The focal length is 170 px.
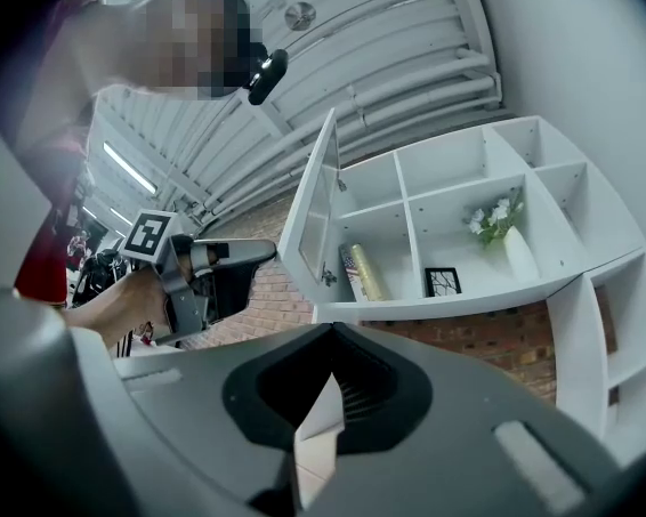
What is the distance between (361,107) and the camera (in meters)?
0.943

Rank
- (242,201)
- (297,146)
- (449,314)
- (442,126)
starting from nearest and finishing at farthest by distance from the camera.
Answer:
(449,314), (442,126), (297,146), (242,201)

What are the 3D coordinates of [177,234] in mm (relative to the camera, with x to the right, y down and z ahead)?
(-171, -24, 169)

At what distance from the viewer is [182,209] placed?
261.6 centimetres

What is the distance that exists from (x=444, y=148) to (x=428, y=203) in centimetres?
35.0

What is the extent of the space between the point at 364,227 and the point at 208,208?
2.513 meters

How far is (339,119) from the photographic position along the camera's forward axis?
3.553 feet

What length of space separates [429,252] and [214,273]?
2.219 ft

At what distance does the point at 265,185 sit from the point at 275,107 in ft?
2.631

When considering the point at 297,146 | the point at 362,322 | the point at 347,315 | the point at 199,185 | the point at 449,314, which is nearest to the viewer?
the point at 449,314

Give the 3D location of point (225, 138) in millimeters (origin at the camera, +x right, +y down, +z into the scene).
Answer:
(-1180, -1377, 1618)

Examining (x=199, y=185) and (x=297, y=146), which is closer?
(x=297, y=146)

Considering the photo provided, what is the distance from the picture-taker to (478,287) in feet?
1.458

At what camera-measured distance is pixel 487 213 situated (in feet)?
1.300

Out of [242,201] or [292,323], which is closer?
[292,323]

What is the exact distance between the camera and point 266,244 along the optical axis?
227mm

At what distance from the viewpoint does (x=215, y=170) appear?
2.076 meters

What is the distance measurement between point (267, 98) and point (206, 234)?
8.725 ft

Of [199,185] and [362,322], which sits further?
[199,185]

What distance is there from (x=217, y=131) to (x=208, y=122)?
153 mm

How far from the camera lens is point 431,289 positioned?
0.504 m

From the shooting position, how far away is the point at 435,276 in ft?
1.713

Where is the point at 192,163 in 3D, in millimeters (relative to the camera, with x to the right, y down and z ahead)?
(-1939, -1328, 1982)
